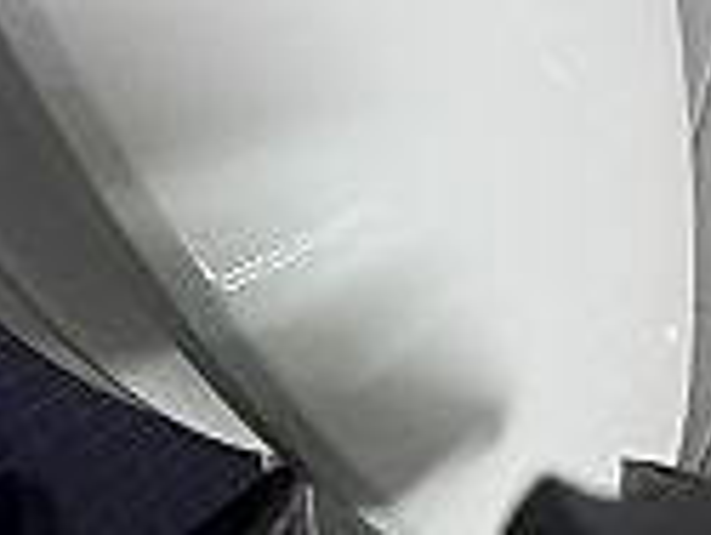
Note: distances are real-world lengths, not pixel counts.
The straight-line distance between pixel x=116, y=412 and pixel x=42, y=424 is 3.9 inches.
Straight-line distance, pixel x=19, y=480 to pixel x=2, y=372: 6.1 inches.
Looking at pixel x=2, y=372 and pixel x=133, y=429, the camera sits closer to pixel x=2, y=372.
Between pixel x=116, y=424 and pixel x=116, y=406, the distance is 1.2 inches.
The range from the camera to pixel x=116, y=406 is 28.5 inches.
